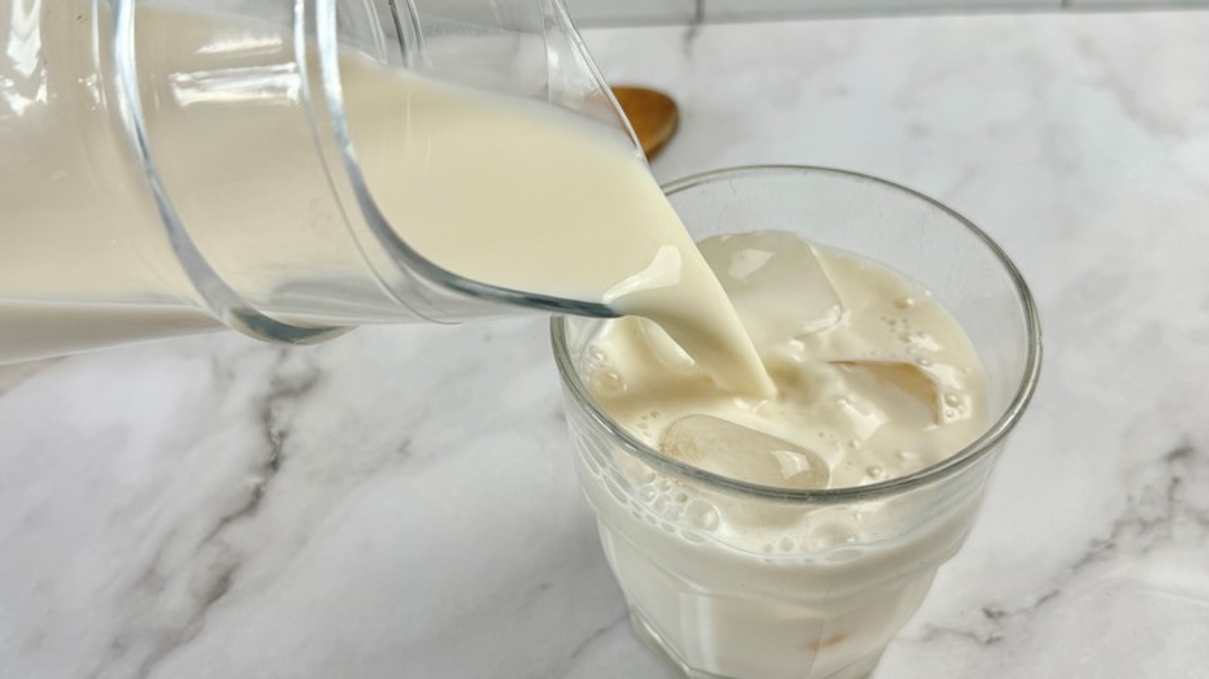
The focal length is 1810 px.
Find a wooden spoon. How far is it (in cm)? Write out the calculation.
Pixel: (648, 117)
Edges: (623, 86), (665, 143)
Apparent span = √((665 - 623)² + (143 - 86)²) = 71 px
Physical span ≈ 2.1 cm
Distance = focal length · physical span / apparent span = 1810 · 2.1 / 71 = 53.5 cm
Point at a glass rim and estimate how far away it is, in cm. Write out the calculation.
Pixel: (853, 490)
Edges: (569, 388), (1039, 355)
Apparent span = √((1039 - 569)² + (388 - 355)²) = 471 px
Physical span ≈ 8.6 cm
Distance = focal length · physical span / apparent span = 1810 · 8.6 / 471 = 33.0 cm
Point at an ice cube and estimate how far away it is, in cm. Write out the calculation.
Pixel: (743, 453)
Edges: (664, 431), (830, 476)
Apparent span = √((830 - 664)² + (476 - 431)²) = 172 px
Physical span ≈ 3.3 cm
Distance = focal length · physical span / apparent span = 1810 · 3.3 / 172 = 34.7 cm
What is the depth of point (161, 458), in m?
0.442
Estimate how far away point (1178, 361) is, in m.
0.453
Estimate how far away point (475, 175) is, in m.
0.327
